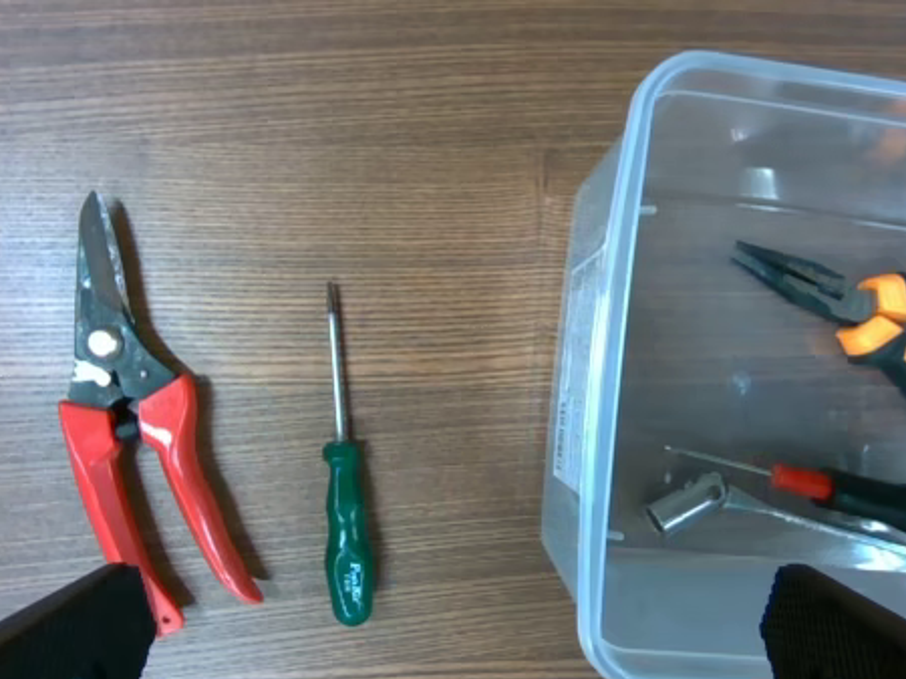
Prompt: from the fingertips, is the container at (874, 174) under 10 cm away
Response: Nope.

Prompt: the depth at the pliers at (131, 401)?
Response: It's about 25.4 cm away.

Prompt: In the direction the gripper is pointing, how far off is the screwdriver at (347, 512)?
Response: Around 13.5 cm forward.

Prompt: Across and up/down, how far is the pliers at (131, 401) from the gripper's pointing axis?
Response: It's 12.9 cm left and 5.3 cm down in the gripper's frame.

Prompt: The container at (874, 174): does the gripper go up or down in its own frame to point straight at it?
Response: Go up.

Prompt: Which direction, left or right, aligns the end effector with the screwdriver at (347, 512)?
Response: Going by the photo, left.

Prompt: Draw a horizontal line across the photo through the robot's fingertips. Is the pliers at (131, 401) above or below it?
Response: In the photo, the pliers at (131, 401) is above the robot's fingertips.

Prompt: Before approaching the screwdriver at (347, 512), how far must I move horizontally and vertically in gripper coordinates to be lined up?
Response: It's 4.5 cm left and 9.4 cm down.

